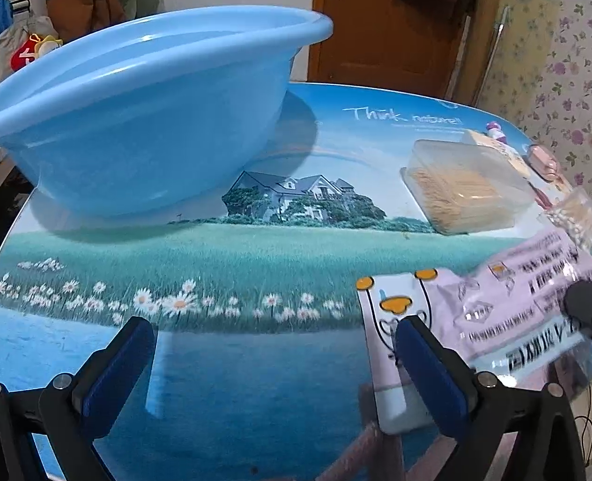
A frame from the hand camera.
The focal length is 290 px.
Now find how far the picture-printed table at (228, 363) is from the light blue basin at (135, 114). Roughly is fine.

roughly 4 inches

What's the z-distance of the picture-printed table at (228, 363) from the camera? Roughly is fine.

Looks like 4 inches.

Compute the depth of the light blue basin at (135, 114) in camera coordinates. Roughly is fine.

Close to 3 inches.

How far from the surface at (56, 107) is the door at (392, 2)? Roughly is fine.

Around 66 inches.

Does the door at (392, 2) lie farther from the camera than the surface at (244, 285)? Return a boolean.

true

